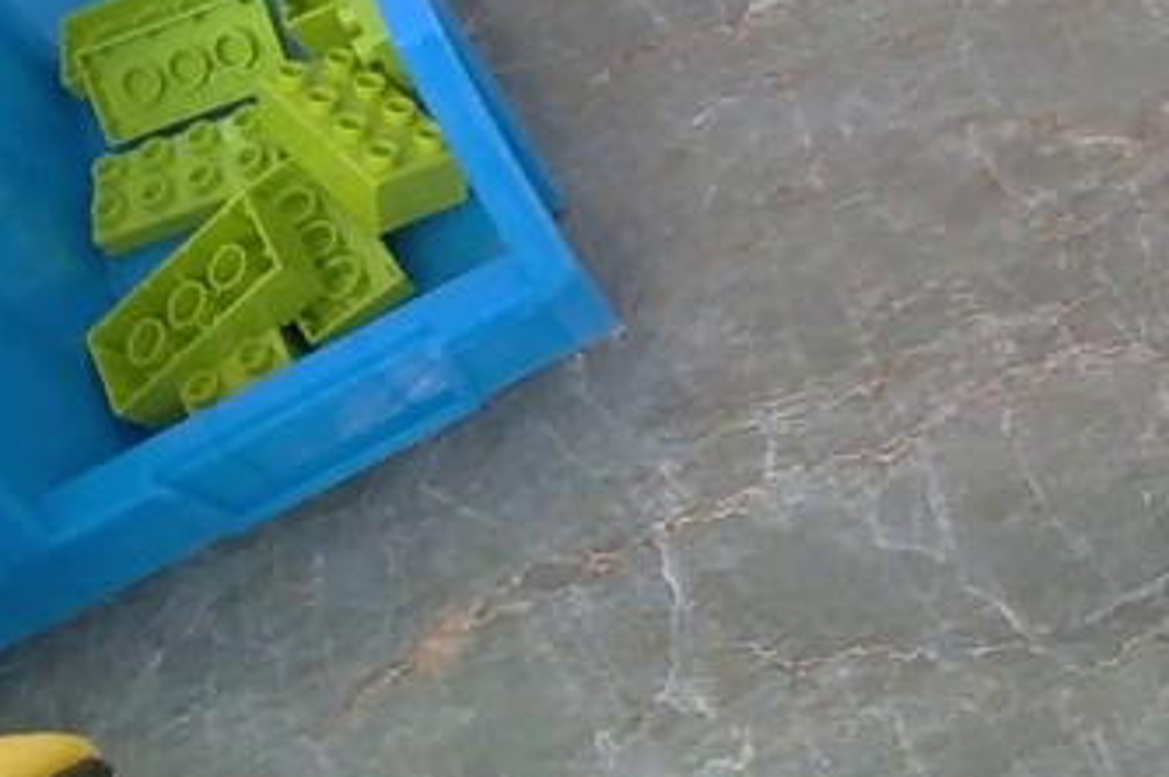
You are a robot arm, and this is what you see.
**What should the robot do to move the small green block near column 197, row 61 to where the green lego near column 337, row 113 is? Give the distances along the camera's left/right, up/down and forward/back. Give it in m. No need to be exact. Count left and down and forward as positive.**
-0.06, 0.02, -0.04

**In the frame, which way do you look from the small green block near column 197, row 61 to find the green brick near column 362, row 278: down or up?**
down

